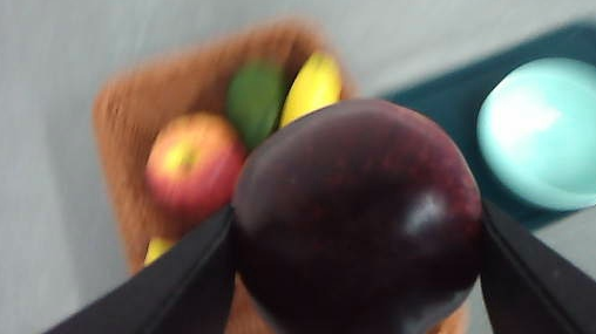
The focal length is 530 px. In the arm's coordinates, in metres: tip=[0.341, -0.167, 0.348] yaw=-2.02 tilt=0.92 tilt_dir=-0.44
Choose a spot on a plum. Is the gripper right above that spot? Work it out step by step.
Plum: pixel (356, 249)
Going straight down, the gripper lands at: (363, 218)
Gap right in the image ~ -0.001 m
Gap up in the image ~ -0.015 m
Image right, in the arm's axes = (cos(yaw), sin(yaw)) = (cos(-2.02), sin(-2.02)) = (-0.434, -0.901)
Image up, in the arm's axes = (-sin(yaw), cos(yaw)) = (0.901, -0.434)
Move = gap right * image right + gap up * image up = -0.001 * (-0.434, -0.901) + (-0.015) * (0.901, -0.434) = (-0.013, 0.007) m
New position = tip + move = (0.341, -0.167) + (-0.013, 0.007) = (0.328, -0.160) m
Distance to move = sqrt((-0.013)**2 + 0.007**2) = 0.015 m
Lined up (within 0.02 m)? 0.015 < 0.02, so yes
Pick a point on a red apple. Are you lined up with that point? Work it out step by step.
Red apple: pixel (194, 161)
Going straight down, the gripper lands at: (363, 218)
Gap right in the image ~ -0.123 m
Gap up in the image ~ 0.123 m
Image right, in the arm's axes = (cos(yaw), sin(yaw)) = (cos(-2.02), sin(-2.02)) = (-0.434, -0.901)
Image up, in the arm's axes = (-sin(yaw), cos(yaw)) = (0.901, -0.434)
Move = gap right * image right + gap up * image up = -0.123 * (-0.434, -0.901) + 0.123 * (0.901, -0.434) = (0.164, 0.057) m
New position = tip + move = (0.341, -0.167) + (0.164, 0.057) = (0.505, -0.110) m
Distance to move = sqrt(0.164**2 + 0.057**2) = 0.174 m
Lined up (within 0.02 m)? 0.174 >= 0.02, so no
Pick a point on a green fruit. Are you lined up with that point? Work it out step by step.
Green fruit: pixel (258, 103)
Going straight down, the gripper lands at: (363, 218)
Gap right in the image ~ -0.084 m
Gap up in the image ~ 0.176 m
Image right, in the arm's axes = (cos(yaw), sin(yaw)) = (cos(-2.02), sin(-2.02)) = (-0.434, -0.901)
Image up, in the arm's axes = (-sin(yaw), cos(yaw)) = (0.901, -0.434)
Move = gap right * image right + gap up * image up = -0.084 * (-0.434, -0.901) + 0.176 * (0.901, -0.434) = (0.195, -0.001) m
New position = tip + move = (0.341, -0.167) + (0.195, -0.001) = (0.536, -0.168) m
Distance to move = sqrt(0.195**2 + (-0.001)**2) = 0.195 m
Lined up (within 0.02 m)? 0.195 >= 0.02, so no
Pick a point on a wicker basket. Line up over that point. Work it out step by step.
Wicker basket: pixel (129, 124)
Going straight down, the gripper lands at: (363, 218)
Gap right in the image ~ -0.189 m
Gap up in the image ~ 0.166 m
Image right, in the arm's axes = (cos(yaw), sin(yaw)) = (cos(-2.02), sin(-2.02)) = (-0.434, -0.901)
Image up, in the arm's axes = (-sin(yaw), cos(yaw)) = (0.901, -0.434)
Move = gap right * image right + gap up * image up = -0.189 * (-0.434, -0.901) + 0.166 * (0.901, -0.434) = (0.232, 0.098) m
New position = tip + move = (0.341, -0.167) + (0.232, 0.098) = (0.573, -0.069) m
Distance to move = sqrt(0.232**2 + 0.098**2) = 0.252 m
Already lined up (within 0.02 m)? 0.252 >= 0.02, so no
